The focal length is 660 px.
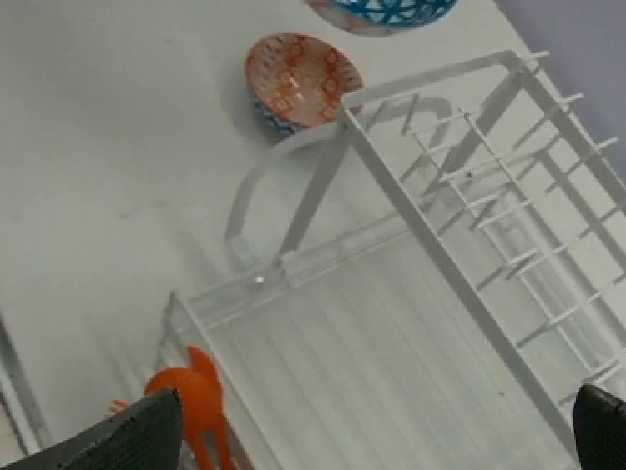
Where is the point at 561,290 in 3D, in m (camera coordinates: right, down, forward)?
(0.266, 0.059, 0.677)

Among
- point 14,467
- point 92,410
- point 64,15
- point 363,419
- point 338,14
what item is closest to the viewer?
point 14,467

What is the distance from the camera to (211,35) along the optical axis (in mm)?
727

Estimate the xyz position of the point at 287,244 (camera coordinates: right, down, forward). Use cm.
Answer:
(-1.8, 0.8, 49.1)

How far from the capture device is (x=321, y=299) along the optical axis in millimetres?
592

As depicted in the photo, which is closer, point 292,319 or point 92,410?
point 92,410

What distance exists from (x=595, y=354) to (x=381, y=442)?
26.4 cm

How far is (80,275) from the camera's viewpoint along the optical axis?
0.54 metres

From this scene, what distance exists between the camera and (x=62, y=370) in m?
0.50

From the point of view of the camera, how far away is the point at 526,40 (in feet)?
2.97

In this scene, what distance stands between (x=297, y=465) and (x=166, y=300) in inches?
6.80

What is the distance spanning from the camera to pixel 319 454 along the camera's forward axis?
513mm

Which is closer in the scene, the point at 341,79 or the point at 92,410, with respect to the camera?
the point at 92,410

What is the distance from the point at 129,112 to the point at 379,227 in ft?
0.84

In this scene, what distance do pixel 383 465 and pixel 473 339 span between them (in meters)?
0.16

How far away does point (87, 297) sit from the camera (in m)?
0.54

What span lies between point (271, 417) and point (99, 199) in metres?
0.24

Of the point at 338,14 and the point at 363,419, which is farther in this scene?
the point at 363,419

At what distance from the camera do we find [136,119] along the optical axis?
0.64 meters

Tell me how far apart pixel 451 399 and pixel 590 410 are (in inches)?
18.02

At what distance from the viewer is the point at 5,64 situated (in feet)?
2.08

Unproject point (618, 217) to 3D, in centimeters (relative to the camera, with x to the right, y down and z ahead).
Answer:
(36.7, -2.2, 76.2)

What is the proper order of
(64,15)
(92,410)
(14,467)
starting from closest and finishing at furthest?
(14,467) → (92,410) → (64,15)
